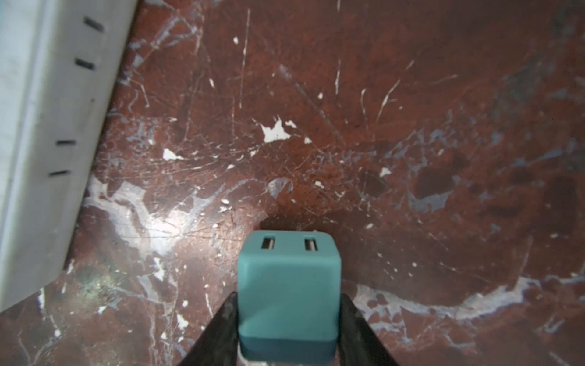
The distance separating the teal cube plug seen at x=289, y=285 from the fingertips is 22 mm.
